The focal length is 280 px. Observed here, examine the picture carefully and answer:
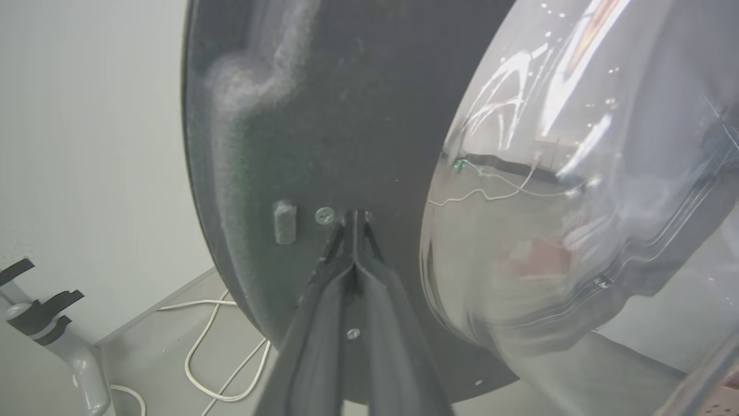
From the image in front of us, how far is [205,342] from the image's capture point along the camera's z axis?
2.635 ft

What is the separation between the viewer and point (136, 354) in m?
0.796

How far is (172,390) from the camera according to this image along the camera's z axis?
68.7 centimetres

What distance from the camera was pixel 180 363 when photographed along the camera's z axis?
75.2cm

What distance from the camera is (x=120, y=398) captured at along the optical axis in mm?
670

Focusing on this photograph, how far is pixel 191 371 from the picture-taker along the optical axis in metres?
0.727

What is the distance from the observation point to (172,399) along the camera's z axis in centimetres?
66.4

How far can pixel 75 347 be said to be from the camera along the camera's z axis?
2.150ft

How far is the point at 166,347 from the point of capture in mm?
805
